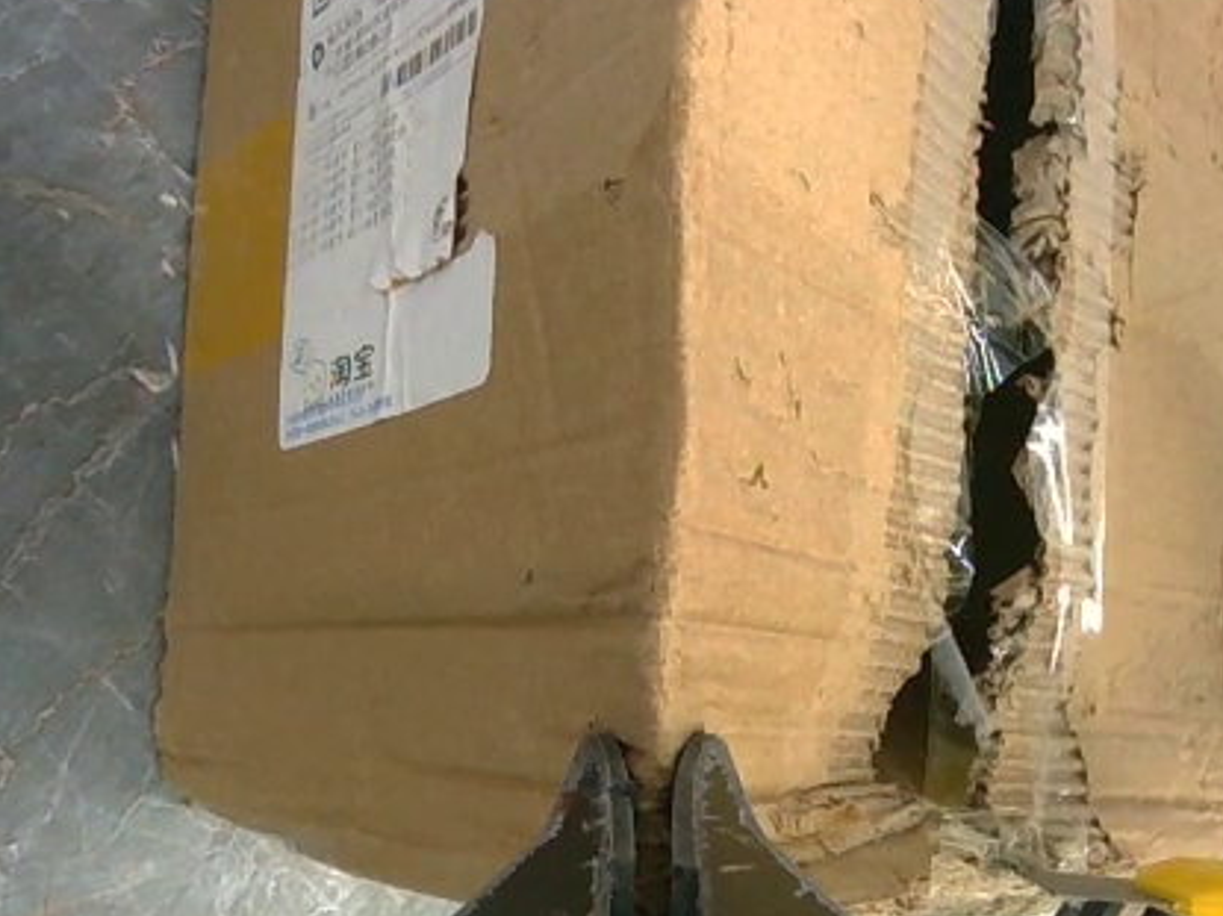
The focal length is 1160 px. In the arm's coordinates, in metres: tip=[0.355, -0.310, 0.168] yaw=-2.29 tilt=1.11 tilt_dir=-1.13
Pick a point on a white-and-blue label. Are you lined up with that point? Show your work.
White-and-blue label: at (390, 175)
Where the gripper would land, going straight down: (242, 750)
Gap right in the image ~ -0.016 m (measured parallel to the ground, though from here the point appears right of the landing spot)
Gap up in the image ~ 0.094 m
Image right, in the arm's axes = (cos(yaw), sin(yaw)) = (cos(-2.29), sin(-2.29)) = (-0.659, -0.752)
Image up, in the arm's axes = (-sin(yaw), cos(yaw)) = (0.752, -0.659)
Move = gap right * image right + gap up * image up = -0.016 * (-0.659, -0.752) + 0.094 * (0.752, -0.659) = (0.081, -0.050) m
New position = tip + move = (0.355, -0.310) + (0.081, -0.050) = (0.436, -0.360) m
Length of the move = sqrt(0.081**2 + (-0.050)**2) = 0.095 m
Lined up (within 0.02 m)? 0.095 >= 0.02, so no
